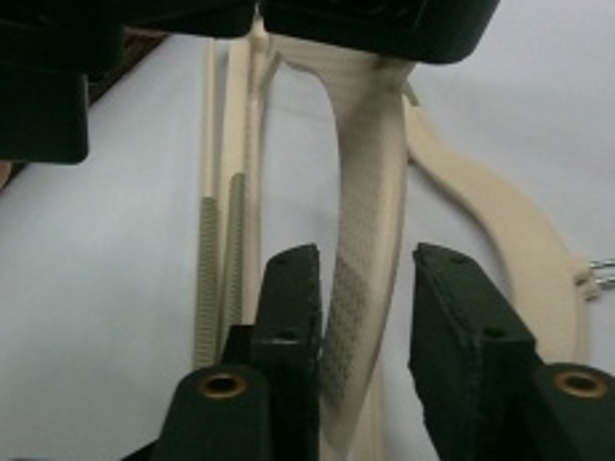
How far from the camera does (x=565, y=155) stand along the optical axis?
21.3cm

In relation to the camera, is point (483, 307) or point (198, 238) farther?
point (198, 238)

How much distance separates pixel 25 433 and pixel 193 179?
12.9 centimetres

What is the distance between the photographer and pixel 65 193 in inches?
12.11

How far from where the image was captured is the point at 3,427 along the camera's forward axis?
8.82 inches

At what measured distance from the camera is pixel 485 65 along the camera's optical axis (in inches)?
10.18

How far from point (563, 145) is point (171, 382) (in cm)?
17.0

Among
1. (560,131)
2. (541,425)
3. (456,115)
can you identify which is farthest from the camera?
(456,115)

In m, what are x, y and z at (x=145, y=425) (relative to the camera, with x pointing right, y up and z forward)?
(-0.058, -0.069, 0.203)

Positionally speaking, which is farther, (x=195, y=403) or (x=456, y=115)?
(x=456, y=115)

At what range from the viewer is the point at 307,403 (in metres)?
0.075

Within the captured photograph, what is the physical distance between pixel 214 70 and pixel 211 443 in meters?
0.296

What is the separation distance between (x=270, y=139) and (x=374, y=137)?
0.188 m

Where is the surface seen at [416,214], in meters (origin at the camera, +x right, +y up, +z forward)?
(0.042, 0.006, 0.220)

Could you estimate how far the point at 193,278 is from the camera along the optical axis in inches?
9.41

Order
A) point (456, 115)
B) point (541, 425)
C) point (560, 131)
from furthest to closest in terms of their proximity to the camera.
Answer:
point (456, 115)
point (560, 131)
point (541, 425)

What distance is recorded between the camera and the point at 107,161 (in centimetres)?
31.3

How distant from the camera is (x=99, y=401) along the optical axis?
0.712 feet

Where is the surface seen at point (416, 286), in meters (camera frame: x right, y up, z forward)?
(0.020, -0.010, 0.104)

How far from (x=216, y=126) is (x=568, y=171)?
0.167m

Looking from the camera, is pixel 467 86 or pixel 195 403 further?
pixel 467 86

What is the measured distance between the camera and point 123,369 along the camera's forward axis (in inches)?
8.74

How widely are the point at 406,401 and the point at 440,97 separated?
0.458 feet
